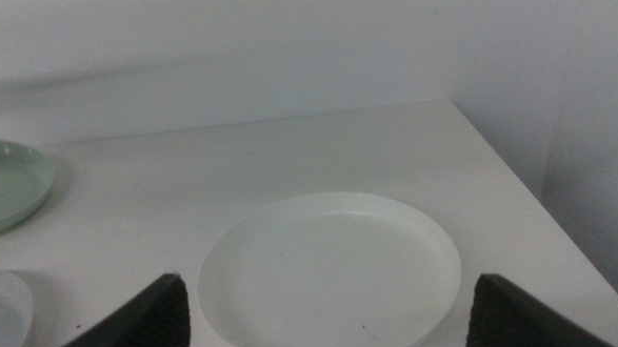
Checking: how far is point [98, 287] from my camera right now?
37.4 centimeters.

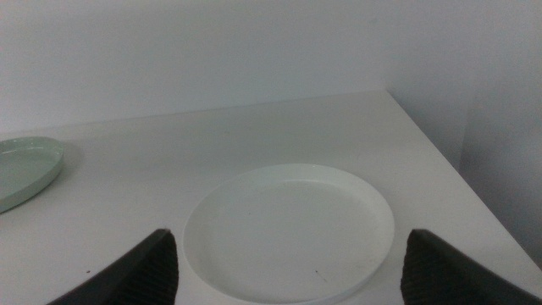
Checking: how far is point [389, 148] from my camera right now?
47.2 centimeters.

